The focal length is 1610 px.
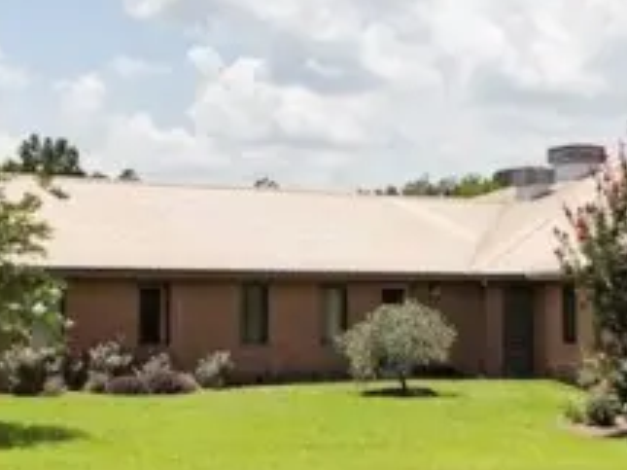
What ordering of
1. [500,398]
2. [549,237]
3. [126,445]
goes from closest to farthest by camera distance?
[126,445]
[500,398]
[549,237]

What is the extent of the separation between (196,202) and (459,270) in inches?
274

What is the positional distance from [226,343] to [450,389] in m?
5.47

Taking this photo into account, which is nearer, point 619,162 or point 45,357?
point 619,162

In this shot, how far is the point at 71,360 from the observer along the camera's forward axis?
34.0 meters

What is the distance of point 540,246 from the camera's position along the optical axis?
38020 mm

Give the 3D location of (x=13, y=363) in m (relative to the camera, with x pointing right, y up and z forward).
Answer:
(-5.78, -2.47, 31.65)

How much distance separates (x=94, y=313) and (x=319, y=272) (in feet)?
17.6

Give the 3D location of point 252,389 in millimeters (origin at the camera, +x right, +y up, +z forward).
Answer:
(-1260, -3208, 33882)

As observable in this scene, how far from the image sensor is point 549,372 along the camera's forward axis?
37865mm

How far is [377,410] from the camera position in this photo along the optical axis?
95.1 feet

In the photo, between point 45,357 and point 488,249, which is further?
point 488,249

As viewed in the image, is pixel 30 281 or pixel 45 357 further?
pixel 45 357

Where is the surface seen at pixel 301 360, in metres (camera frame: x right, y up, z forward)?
(-0.26, -2.90, 37.67)

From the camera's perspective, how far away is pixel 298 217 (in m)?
41.4

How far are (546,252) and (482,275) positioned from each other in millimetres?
1830

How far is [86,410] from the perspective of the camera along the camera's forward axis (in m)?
28.7

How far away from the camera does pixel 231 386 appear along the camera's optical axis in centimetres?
3541

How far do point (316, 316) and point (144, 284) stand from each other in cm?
454

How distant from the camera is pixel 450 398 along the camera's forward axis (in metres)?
31.7

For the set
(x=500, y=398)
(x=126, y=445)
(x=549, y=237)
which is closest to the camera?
(x=126, y=445)

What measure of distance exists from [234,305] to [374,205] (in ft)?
29.1

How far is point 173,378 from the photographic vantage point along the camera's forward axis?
33.8m
